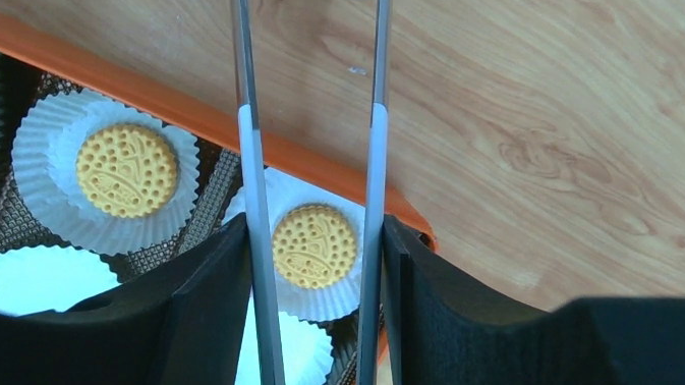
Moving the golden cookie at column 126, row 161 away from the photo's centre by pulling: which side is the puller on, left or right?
left
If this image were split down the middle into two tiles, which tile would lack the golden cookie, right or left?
right
